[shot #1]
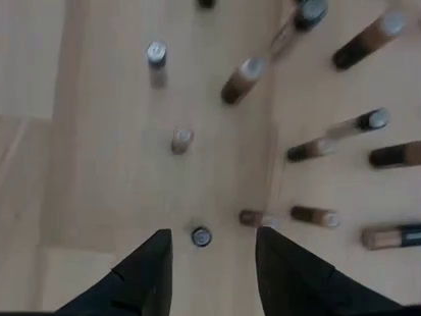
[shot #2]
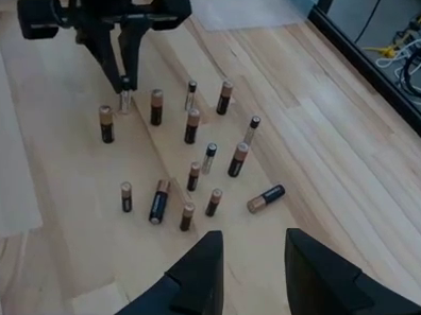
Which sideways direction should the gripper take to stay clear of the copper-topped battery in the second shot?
right
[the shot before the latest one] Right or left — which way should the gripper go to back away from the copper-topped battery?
left
